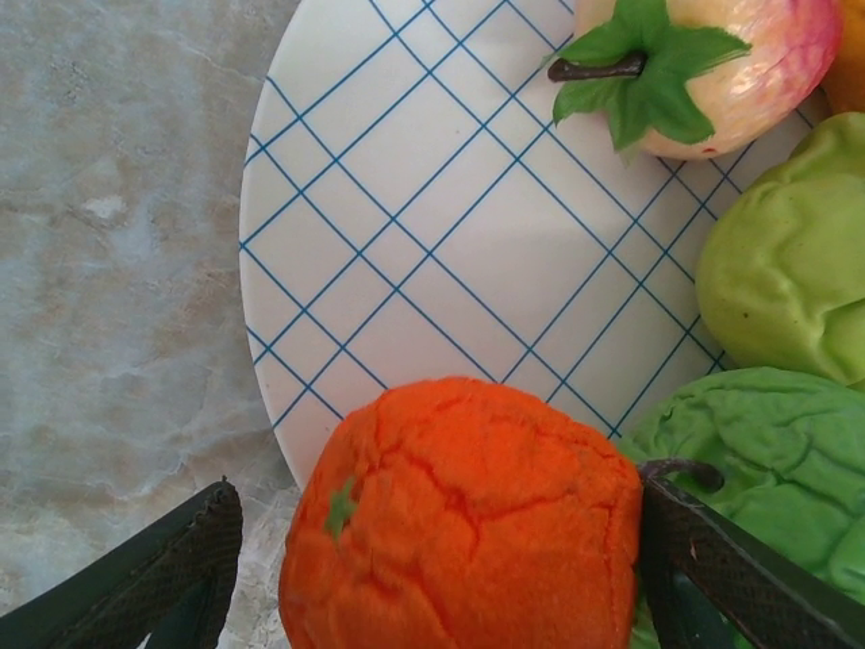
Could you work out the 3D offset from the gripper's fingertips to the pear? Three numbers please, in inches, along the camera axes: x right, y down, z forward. (2.9, -1.9, 0.5)
